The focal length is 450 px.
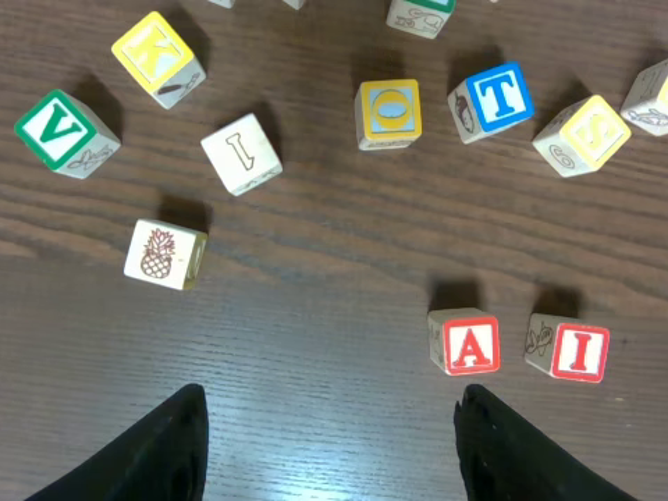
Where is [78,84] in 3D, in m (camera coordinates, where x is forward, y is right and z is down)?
(0.247, -0.142, -0.092)

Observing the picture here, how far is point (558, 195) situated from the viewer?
10.60 inches

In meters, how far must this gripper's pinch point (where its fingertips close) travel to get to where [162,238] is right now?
0.159

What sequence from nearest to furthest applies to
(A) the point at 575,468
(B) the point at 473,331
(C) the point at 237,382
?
(A) the point at 575,468, (B) the point at 473,331, (C) the point at 237,382

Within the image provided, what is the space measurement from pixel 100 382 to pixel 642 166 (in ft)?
1.125

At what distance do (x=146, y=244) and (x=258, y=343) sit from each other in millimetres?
83

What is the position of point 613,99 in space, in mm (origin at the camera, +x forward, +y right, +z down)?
(269, 166, -90)

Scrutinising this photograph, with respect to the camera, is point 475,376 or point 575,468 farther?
point 475,376

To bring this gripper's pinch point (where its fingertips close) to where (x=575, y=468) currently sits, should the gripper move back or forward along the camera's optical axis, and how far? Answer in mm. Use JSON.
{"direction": "back", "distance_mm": 33}

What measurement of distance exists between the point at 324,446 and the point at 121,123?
0.715 feet

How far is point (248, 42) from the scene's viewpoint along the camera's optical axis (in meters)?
0.253

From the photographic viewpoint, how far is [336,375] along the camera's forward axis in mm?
263

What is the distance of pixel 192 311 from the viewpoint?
0.256 metres

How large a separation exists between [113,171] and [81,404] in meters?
0.133

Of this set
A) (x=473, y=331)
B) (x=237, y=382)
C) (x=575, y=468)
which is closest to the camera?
(x=575, y=468)

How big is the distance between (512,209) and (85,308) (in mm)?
252

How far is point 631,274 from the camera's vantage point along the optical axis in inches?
10.80

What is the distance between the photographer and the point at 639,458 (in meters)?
0.279

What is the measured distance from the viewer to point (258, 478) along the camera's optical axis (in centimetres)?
26.2

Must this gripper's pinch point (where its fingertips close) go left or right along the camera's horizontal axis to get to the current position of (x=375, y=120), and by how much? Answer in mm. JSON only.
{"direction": "right", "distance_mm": 23}

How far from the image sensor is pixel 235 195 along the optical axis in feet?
0.807

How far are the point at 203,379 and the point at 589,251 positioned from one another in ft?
0.787

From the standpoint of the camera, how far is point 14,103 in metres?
0.245

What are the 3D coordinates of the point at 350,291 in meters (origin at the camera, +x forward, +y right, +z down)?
(0.262, 0.009, 0.024)

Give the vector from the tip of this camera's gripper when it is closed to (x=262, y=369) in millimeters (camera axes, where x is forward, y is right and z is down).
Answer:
(165, -39, 35)

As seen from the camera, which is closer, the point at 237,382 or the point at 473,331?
the point at 473,331
